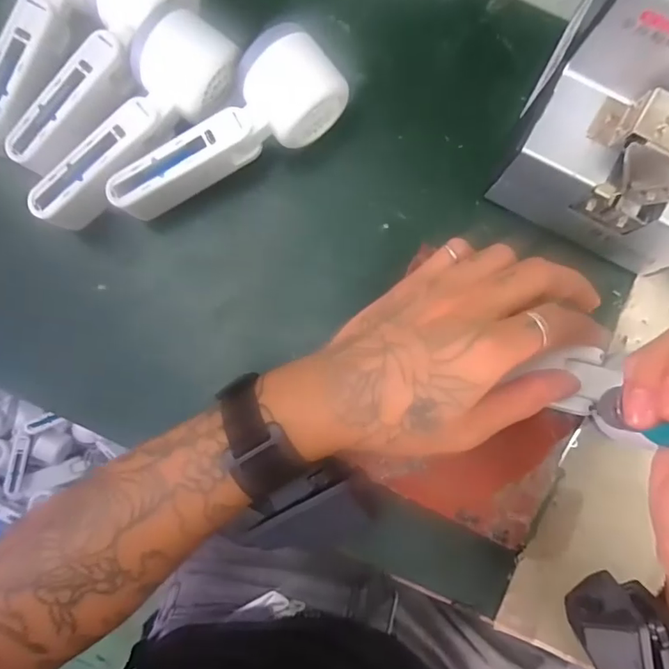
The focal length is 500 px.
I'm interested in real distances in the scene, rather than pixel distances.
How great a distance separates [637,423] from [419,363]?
0.09 m

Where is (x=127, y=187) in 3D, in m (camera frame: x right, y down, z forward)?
(-0.134, -0.095, 0.322)

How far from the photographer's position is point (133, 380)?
34.3 cm

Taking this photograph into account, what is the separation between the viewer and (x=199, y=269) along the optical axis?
0.36 m

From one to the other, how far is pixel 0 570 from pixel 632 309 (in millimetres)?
407

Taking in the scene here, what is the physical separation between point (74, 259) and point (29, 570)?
201 millimetres

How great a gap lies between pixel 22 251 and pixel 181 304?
115 mm

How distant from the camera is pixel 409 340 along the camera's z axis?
251 millimetres

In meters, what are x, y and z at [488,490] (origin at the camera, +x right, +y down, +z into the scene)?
(0.092, 0.093, 0.299)

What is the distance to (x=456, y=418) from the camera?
0.813 ft

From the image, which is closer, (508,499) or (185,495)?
(185,495)

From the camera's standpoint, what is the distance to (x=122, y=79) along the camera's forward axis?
34.2 centimetres

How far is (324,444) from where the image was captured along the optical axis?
0.853ft

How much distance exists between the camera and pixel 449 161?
35.7cm

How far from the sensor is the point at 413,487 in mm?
301

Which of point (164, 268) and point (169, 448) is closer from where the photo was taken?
point (169, 448)

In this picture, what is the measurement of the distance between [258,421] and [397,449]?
73 mm

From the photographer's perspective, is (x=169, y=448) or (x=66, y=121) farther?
(x=66, y=121)

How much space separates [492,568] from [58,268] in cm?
36.1

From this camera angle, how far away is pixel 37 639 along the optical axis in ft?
0.83

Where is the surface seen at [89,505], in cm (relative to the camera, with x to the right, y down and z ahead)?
(-12.7, 8.9, 25.9)

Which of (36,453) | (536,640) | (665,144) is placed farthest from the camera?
(36,453)

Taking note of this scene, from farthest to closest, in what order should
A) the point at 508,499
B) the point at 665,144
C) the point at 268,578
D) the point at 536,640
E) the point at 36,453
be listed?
the point at 36,453 → the point at 268,578 → the point at 536,640 → the point at 508,499 → the point at 665,144
